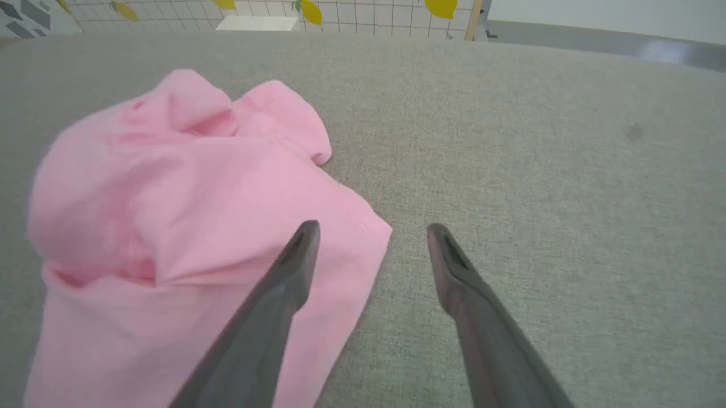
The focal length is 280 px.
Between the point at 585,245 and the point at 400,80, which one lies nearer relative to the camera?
the point at 585,245

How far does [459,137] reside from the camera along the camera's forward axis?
207 millimetres

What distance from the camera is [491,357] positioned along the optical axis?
0.062 m

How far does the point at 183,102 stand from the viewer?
166 mm

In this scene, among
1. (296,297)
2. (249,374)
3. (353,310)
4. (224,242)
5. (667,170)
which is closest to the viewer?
(249,374)

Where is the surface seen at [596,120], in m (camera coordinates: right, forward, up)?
(0.182, 0.215, 0.064)

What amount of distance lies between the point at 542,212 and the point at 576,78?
0.165 metres

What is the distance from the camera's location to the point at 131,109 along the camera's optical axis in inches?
5.96

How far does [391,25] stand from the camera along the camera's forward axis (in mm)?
741

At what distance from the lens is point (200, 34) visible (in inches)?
12.67

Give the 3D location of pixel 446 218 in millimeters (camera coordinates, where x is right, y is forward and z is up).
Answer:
(51, 172, -10)

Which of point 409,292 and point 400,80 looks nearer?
point 409,292

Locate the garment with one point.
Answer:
[171, 215]

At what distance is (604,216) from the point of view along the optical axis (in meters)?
0.169

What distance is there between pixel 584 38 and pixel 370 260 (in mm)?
1100

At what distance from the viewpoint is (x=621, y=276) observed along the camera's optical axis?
0.150 m

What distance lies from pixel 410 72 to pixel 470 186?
0.135 metres

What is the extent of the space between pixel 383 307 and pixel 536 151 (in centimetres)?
15.4
